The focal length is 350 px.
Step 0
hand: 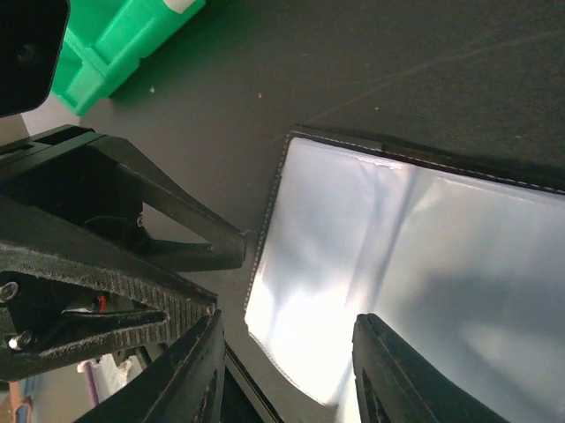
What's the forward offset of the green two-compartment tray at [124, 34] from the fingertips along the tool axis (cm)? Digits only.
20.4
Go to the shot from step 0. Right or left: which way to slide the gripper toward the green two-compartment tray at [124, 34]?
left
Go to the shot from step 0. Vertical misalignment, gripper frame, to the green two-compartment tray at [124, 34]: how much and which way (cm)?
7.9 up
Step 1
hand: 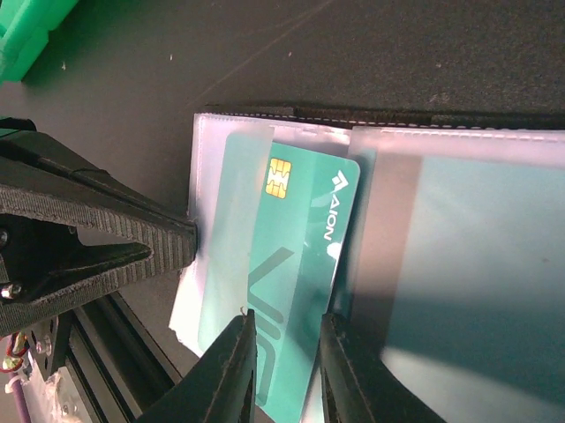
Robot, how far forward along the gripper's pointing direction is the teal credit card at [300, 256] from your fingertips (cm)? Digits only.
1.3
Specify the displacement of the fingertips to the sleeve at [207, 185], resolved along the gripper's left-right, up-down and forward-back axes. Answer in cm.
3.0 to the left, then 2.4 up, then 4.9 forward
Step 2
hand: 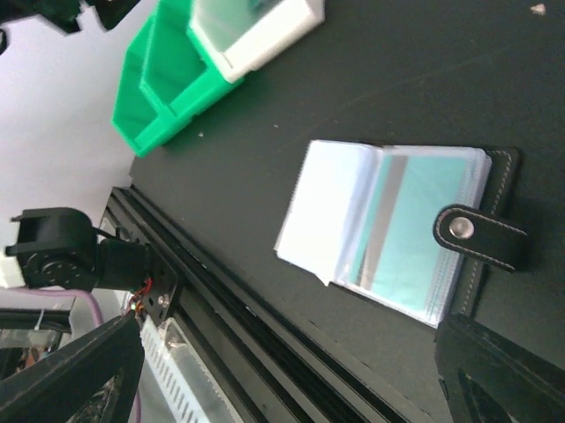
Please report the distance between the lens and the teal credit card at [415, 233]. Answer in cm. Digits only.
19.4
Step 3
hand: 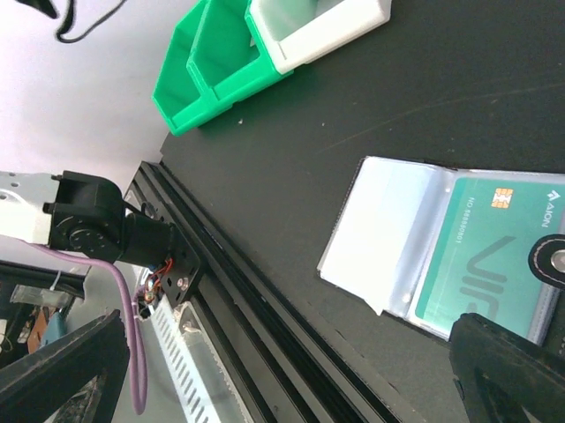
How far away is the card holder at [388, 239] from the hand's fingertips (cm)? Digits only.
14.5
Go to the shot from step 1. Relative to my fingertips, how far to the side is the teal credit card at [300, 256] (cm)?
0.3 to the right
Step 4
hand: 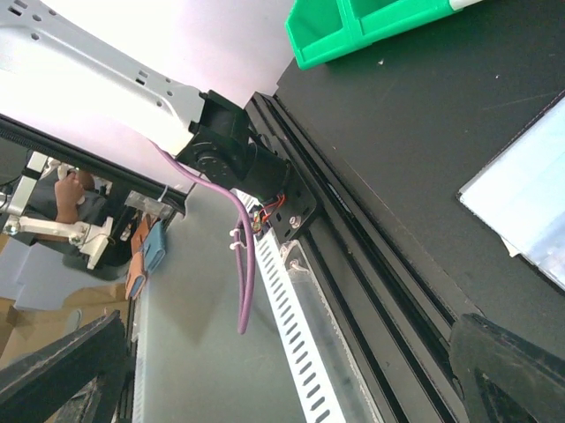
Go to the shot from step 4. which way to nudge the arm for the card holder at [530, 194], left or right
right
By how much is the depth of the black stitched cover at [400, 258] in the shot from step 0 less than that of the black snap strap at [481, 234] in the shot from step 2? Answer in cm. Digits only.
2.8
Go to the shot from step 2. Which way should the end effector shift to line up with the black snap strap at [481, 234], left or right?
right
